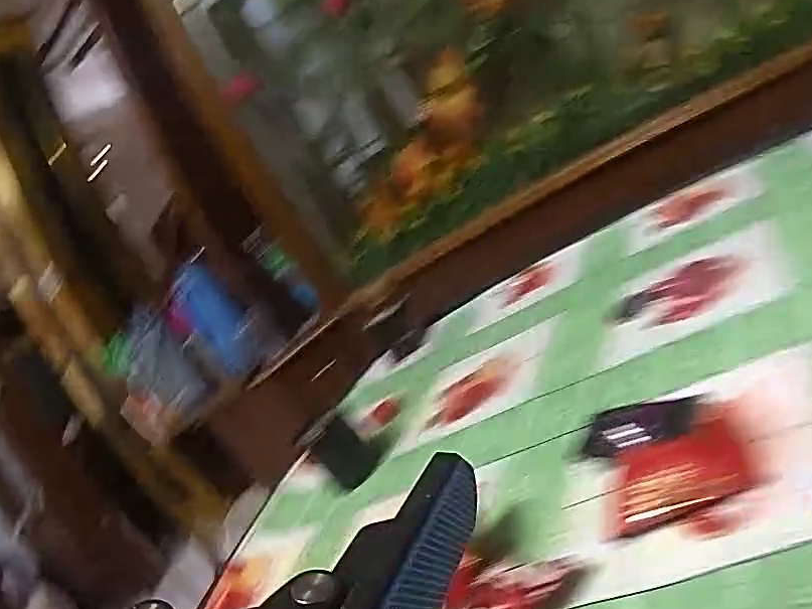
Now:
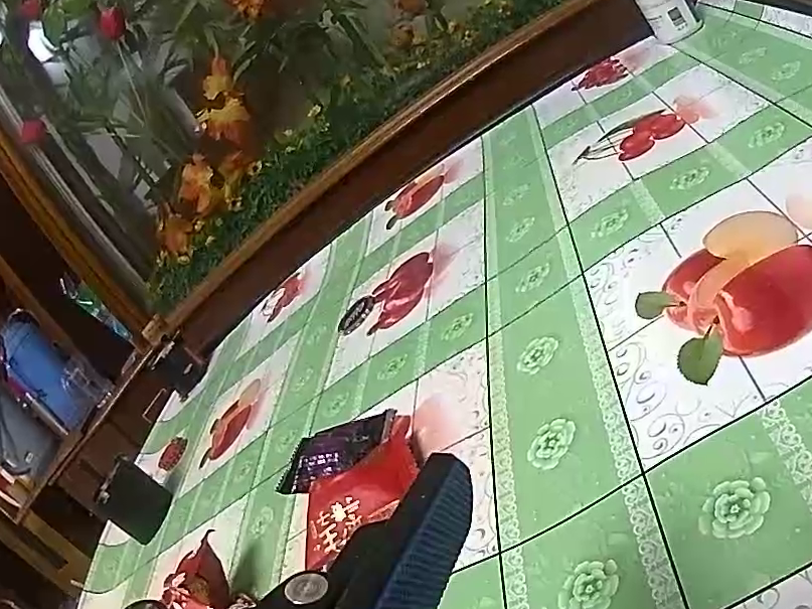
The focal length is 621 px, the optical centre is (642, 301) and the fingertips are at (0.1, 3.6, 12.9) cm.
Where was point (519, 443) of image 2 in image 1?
out of view
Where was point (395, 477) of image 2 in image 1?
[723, 454]
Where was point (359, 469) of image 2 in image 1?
[680, 444]
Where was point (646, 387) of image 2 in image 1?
out of view
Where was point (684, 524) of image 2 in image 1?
out of view
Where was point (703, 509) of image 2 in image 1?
out of view
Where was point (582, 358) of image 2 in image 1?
out of view
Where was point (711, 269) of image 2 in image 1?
out of view
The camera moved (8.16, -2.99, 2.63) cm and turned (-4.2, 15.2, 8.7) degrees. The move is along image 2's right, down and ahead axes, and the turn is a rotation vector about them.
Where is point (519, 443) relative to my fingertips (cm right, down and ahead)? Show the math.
Match in image 1: out of view, so can't triangulate
Depth by eye ≈ 24.0 cm
Right of the camera ≈ -4.9 cm
Down from the camera ≈ 5.6 cm
Offset = (right, down, depth) - fingertips = (-4.9, 5.6, 24.0) - (0.1, 3.6, 12.9) = (-5.0, 2.0, 11.1) cm
Would the fingertips close on that exact spot? no
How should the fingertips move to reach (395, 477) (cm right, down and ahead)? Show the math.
Match in image 1: (723, 454)
Lens distortion: too large to triangulate
Depth by eye ≈ 23.9 cm
Right of the camera ≈ -10.4 cm
Down from the camera ≈ 7.4 cm
Offset = (right, down, depth) - fingertips = (-10.4, 7.4, 23.9) - (0.1, 3.6, 12.9) = (-10.5, 3.8, 11.0) cm
Would the fingertips close on that exact spot? no
